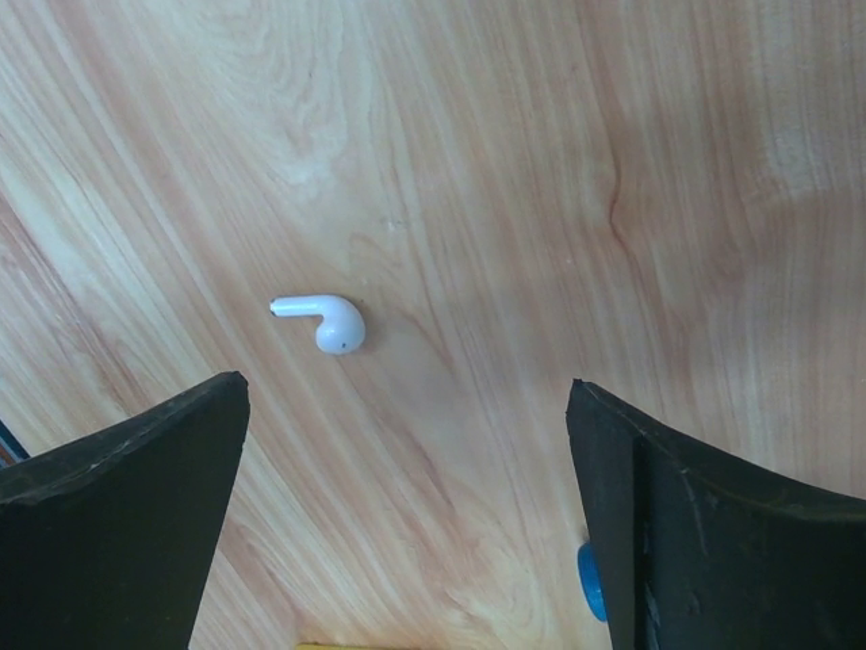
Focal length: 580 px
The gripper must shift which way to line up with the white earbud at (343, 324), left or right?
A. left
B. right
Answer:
A. left
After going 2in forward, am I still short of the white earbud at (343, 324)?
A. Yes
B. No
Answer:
B. No
